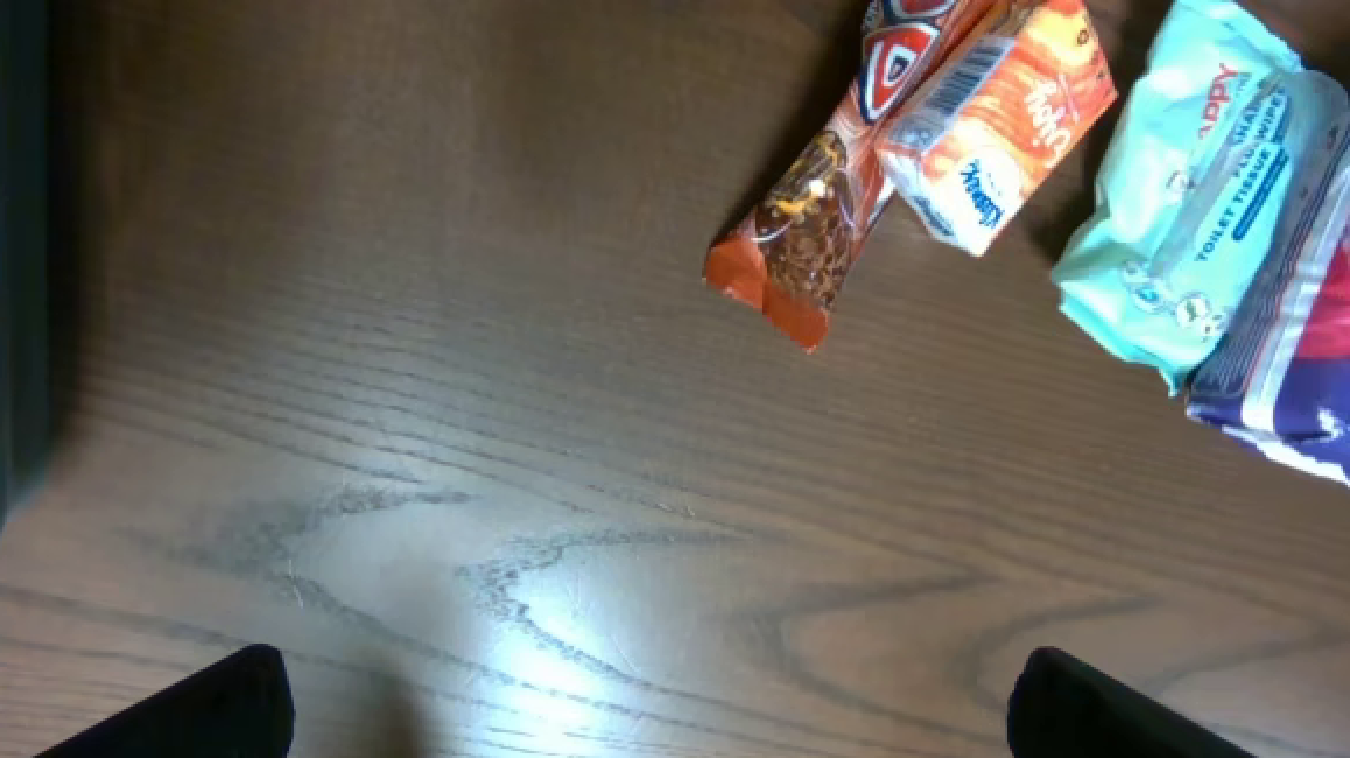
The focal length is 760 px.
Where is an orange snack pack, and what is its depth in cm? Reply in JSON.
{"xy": [996, 117], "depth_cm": 23.6}
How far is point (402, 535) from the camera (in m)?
0.286
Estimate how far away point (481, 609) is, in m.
0.298
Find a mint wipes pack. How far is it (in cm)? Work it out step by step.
Location: (1229, 108)
Endpoints: (1110, 147), (1272, 234)
Apparent size = sqrt((1272 - 1110)**2 + (234 - 147)**2) = 184 px
Physical size ~ 6.2 cm
Depth = focal length * physical size / apparent size = 760 * 6.2 / 184 = 25.6 cm
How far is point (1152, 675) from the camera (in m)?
0.353
